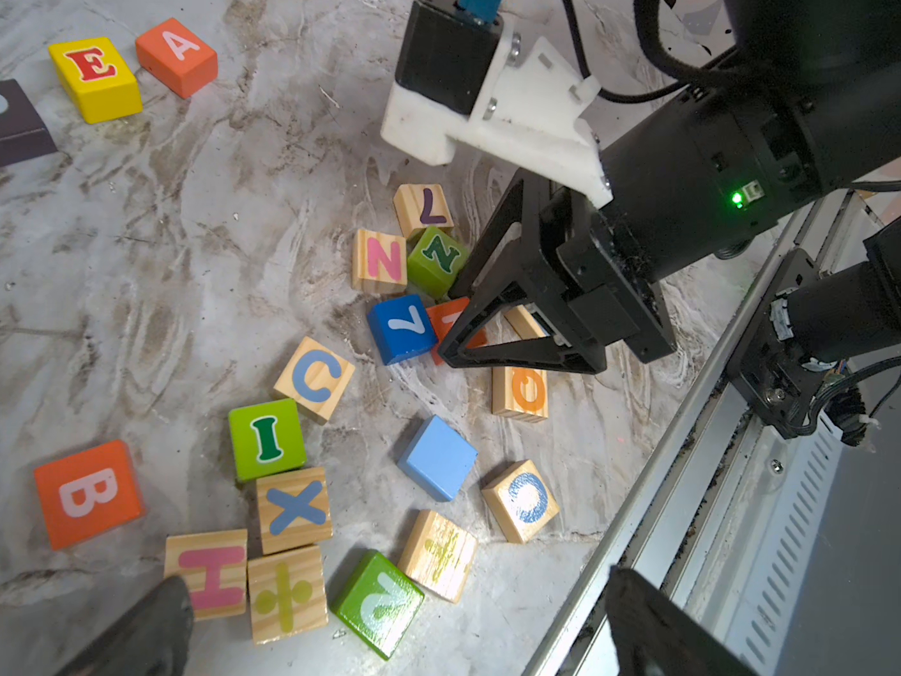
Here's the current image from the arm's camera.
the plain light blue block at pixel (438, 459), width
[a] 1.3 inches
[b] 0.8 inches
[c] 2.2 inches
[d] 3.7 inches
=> a
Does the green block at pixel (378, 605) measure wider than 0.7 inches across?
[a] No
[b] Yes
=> b
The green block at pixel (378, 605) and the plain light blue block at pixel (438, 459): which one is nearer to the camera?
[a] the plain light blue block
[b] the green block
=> b
